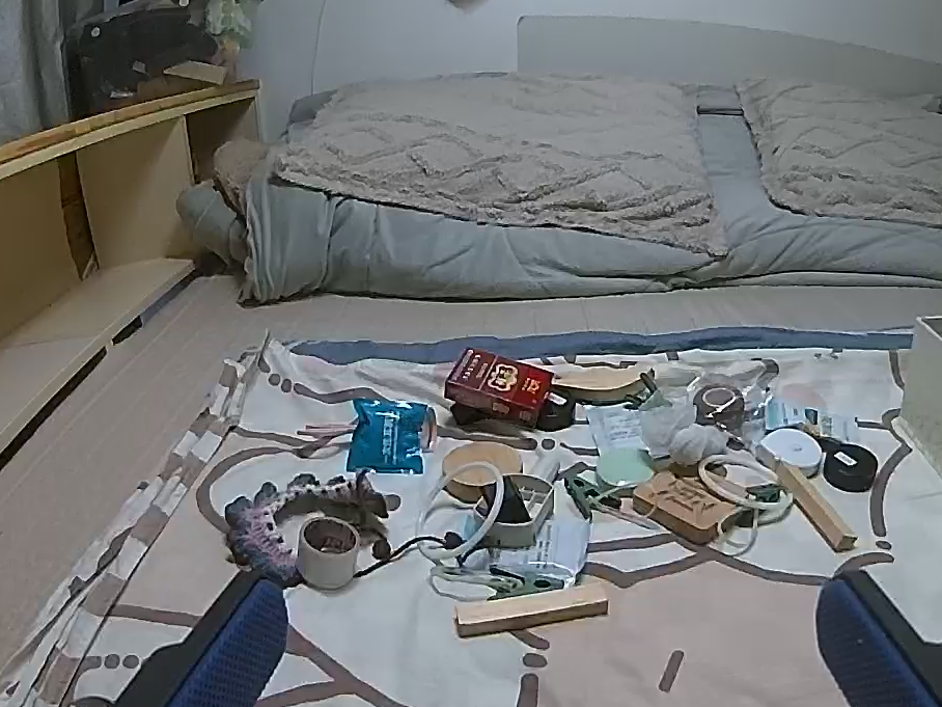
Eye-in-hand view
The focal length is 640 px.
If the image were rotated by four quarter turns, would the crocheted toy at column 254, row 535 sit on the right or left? left
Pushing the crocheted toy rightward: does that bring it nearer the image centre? yes
